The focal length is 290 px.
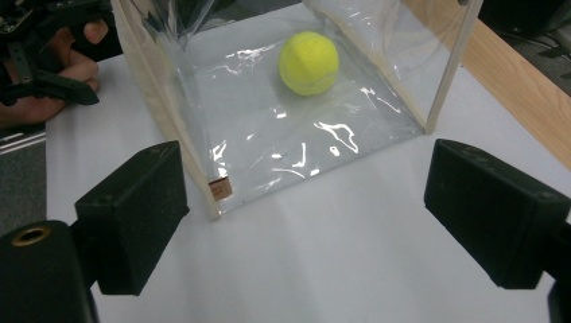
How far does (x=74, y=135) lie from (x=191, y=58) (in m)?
0.17

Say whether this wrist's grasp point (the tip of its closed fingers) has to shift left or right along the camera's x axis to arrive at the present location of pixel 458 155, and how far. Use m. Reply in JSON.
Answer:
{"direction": "right", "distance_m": 0.043}

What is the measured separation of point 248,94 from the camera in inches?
13.88

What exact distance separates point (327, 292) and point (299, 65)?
222mm

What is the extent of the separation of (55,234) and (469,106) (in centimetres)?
37.6

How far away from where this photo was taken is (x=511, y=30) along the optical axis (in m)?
1.31

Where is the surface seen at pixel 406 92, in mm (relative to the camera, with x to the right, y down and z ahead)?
(141, -81, 337)

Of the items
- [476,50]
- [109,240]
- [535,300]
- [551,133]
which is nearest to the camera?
[109,240]

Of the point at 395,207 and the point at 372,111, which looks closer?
the point at 395,207

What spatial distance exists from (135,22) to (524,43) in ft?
5.73

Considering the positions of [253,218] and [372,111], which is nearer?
[253,218]

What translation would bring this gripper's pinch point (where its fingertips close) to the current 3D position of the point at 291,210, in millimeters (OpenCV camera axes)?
(-2, 38, 168)

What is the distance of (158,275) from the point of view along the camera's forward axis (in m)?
0.26

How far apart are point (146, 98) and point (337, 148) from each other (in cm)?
20.5

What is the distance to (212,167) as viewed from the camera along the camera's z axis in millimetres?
308

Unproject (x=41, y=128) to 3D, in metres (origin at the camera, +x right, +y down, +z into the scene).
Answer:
(-0.296, -0.041, 0.353)

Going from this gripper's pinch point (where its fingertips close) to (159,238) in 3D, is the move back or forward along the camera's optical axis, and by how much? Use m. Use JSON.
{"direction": "back", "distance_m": 0.030}

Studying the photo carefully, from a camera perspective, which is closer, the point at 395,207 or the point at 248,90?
the point at 395,207

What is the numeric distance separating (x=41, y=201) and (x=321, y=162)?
1.21 metres

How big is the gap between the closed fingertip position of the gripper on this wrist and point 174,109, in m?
0.09

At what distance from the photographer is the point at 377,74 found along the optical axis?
0.36 meters

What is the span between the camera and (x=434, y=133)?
31.2cm

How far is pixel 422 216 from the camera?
271 millimetres

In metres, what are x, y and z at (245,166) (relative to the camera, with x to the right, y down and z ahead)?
(-0.040, 0.004, 0.306)

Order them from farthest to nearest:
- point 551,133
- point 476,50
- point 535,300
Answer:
point 476,50 → point 551,133 → point 535,300

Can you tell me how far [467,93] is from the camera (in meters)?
0.33

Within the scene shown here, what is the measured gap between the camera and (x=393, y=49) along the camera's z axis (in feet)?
1.21
